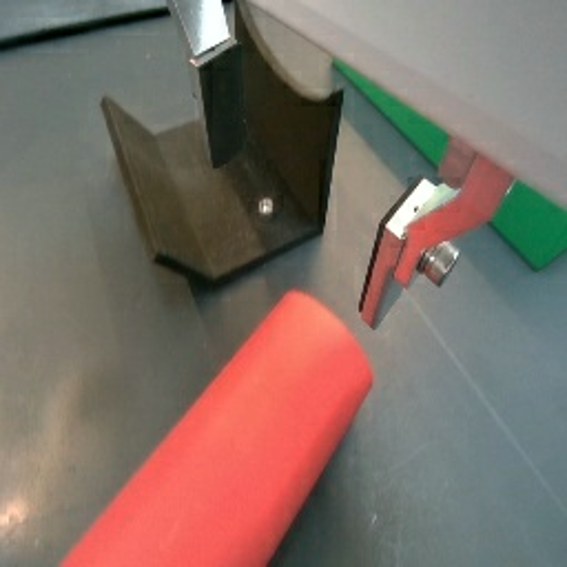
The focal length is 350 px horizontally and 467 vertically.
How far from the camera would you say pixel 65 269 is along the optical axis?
0.21m

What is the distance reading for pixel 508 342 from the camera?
0.630 ft

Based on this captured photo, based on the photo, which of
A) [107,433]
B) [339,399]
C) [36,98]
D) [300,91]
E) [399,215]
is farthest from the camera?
[36,98]

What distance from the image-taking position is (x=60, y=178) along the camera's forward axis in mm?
245

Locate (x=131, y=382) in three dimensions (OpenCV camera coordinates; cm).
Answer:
(-7.3, 3.7, 17.4)

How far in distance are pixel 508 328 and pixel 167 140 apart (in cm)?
24.4

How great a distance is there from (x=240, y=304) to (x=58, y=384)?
0.318 ft

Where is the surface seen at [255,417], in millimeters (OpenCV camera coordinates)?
(-8, 38, 130)

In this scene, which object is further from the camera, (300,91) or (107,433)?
(300,91)

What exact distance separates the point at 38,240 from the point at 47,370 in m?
0.08

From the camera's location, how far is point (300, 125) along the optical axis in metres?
0.20

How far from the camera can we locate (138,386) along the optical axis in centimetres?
17.3

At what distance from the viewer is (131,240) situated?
0.719ft

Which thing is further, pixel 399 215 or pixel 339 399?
pixel 339 399

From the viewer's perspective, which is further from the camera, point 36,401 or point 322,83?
point 322,83

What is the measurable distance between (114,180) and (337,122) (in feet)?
0.53

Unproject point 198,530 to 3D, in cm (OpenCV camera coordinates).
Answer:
(-2.6, 6.0, 11.2)

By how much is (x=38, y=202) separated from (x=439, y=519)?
0.27 metres

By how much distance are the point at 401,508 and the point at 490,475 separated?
4.5cm

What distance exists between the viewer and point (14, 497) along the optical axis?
148 millimetres

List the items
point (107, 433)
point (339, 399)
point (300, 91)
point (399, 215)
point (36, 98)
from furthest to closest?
point (36, 98) → point (300, 91) → point (107, 433) → point (339, 399) → point (399, 215)

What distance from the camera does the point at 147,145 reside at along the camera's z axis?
0.775ft

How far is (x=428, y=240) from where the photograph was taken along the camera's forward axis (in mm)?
105
